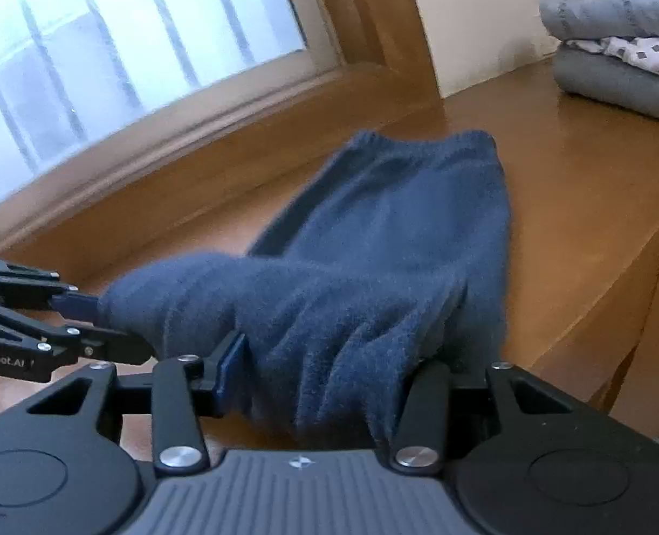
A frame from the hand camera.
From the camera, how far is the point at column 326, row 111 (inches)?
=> 20.9 in
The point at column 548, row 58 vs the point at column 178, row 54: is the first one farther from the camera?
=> yes
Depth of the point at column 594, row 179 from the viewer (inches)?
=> 12.2 in
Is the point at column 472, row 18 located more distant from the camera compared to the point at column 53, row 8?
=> yes
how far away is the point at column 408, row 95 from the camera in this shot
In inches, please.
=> 22.4 in
